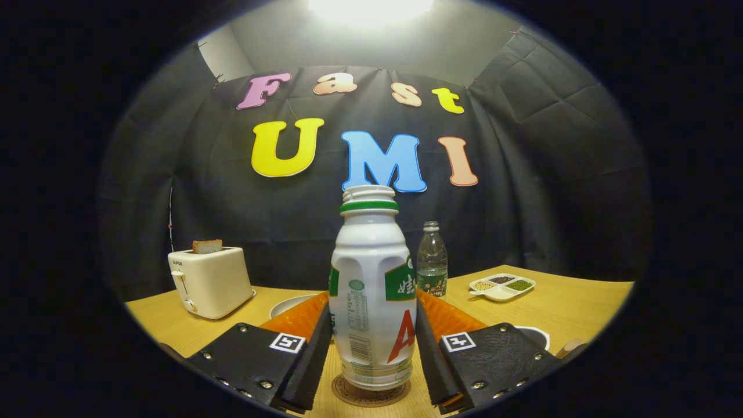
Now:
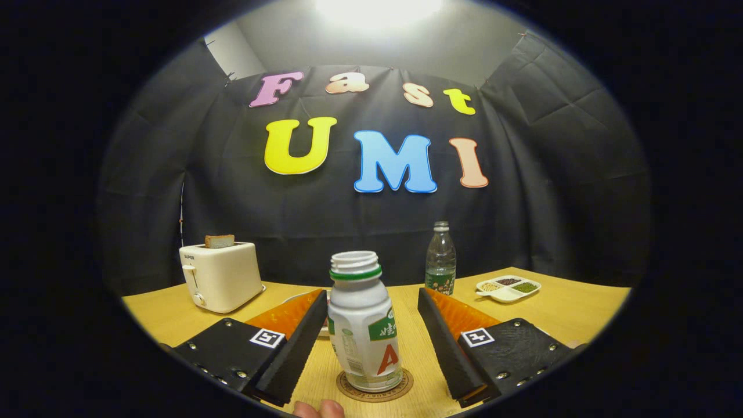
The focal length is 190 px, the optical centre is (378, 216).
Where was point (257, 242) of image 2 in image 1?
[245, 247]
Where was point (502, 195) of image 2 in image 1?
[492, 193]
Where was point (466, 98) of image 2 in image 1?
[455, 97]
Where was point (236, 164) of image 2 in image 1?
[224, 167]
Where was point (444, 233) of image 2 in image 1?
[434, 232]
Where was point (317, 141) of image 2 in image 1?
[305, 142]
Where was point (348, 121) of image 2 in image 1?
[336, 121]
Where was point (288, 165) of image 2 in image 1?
[275, 167]
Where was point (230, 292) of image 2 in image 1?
[220, 298]
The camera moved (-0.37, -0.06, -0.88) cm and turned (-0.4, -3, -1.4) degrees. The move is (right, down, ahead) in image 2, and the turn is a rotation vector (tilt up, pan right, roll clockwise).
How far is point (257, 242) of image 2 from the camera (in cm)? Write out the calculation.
Match in image 1: (245, 247)
Lens distortion: too large to triangulate
Depth by eye ≈ 61.0 cm
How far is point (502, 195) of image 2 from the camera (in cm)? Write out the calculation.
Match in image 1: (492, 193)
Lens distortion: too large to triangulate
Depth by eye ≈ 77.9 cm
